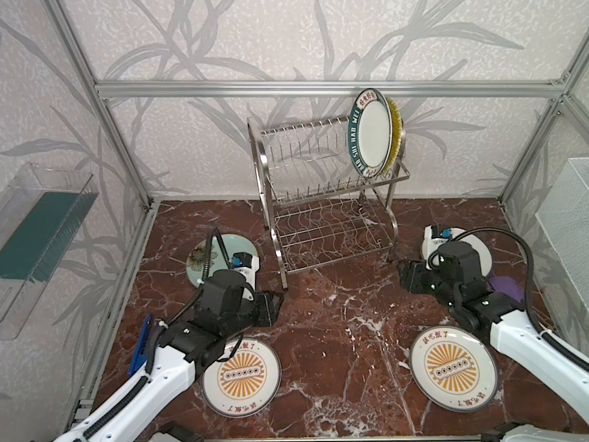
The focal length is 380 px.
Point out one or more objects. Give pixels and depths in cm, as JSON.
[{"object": "yellow woven pattern plate", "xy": [399, 140], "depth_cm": 80.8}]
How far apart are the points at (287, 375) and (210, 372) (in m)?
0.178
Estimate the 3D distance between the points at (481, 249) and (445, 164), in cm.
29.2
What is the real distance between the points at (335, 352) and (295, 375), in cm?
11.0
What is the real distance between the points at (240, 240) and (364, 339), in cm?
45.2
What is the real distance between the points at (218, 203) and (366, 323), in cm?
61.6
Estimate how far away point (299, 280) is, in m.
1.042
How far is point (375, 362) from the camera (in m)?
0.894
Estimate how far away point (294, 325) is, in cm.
95.7
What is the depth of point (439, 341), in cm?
92.1
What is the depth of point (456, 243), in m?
0.676
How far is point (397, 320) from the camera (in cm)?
96.6
